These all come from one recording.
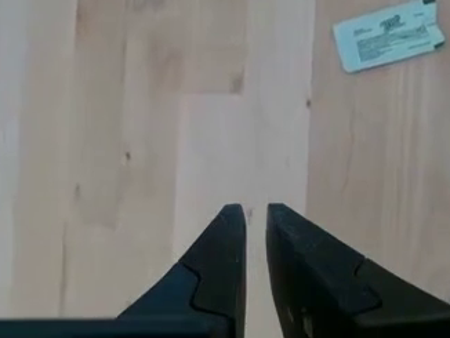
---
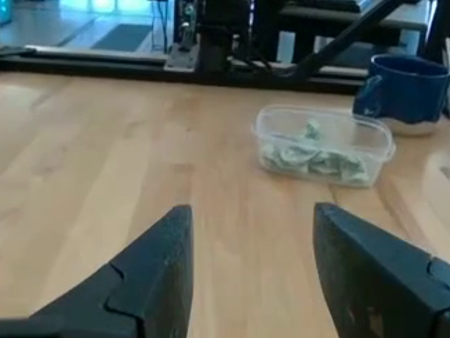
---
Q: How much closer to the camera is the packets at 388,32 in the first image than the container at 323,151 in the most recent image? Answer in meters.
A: 0.177
